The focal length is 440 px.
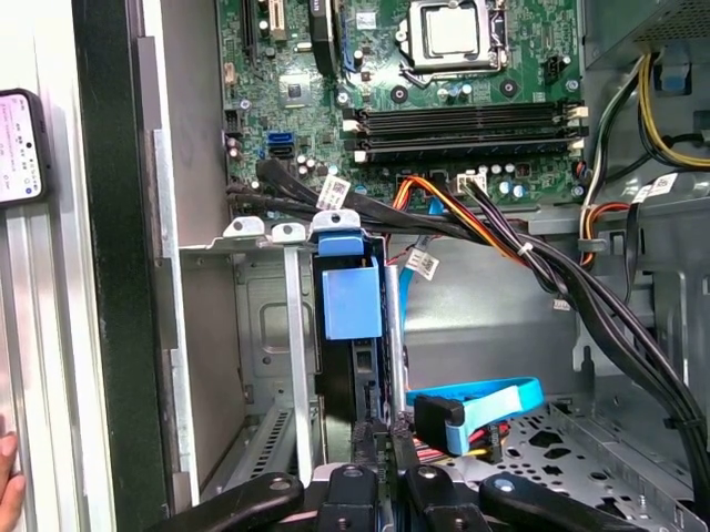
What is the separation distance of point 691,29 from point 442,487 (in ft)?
1.010

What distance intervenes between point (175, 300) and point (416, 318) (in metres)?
0.203

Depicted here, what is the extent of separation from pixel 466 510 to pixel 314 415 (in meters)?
0.086

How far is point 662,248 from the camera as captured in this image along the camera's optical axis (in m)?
0.231

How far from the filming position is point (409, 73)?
0.976ft

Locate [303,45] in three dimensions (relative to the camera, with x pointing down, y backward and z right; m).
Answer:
(-0.153, -0.296, -0.034)

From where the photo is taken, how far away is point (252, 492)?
0.102m

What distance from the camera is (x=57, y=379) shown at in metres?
0.326

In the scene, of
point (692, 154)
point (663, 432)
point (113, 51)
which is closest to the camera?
point (113, 51)

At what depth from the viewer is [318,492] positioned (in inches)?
4.39

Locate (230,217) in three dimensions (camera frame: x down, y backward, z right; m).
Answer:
(-0.038, -0.302, -0.085)

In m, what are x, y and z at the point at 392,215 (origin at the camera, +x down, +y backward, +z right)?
(-0.031, -0.240, 0.021)

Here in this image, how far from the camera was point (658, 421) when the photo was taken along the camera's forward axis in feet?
0.814

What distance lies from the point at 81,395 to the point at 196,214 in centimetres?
19.6

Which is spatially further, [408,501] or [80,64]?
[80,64]

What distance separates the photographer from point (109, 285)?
145 mm

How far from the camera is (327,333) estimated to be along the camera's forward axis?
0.161m

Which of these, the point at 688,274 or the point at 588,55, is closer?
the point at 688,274

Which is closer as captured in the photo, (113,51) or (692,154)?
(113,51)

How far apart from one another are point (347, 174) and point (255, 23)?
0.119m

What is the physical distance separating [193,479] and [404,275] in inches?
6.32

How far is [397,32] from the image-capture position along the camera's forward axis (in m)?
0.295

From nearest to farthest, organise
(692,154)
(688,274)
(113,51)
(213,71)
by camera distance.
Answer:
(113,51) < (688,274) < (213,71) < (692,154)
